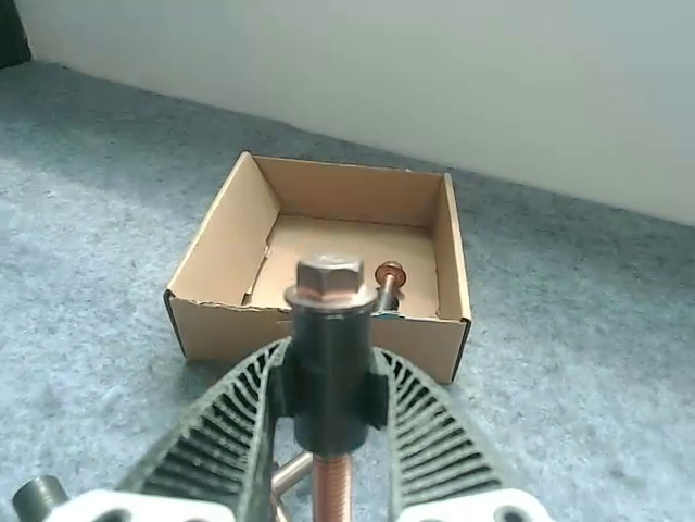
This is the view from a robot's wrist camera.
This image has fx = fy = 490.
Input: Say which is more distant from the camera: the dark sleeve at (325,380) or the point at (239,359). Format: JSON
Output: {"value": "point at (239,359)"}
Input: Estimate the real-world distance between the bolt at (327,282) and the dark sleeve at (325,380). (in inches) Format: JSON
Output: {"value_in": 0.8}
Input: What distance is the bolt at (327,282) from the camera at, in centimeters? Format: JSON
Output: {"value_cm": 10.2}
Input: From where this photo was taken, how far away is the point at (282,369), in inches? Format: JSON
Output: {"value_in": 4.2}
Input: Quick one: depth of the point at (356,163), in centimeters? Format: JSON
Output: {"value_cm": 47.6}
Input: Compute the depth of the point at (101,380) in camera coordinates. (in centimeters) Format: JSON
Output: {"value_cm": 26.5}
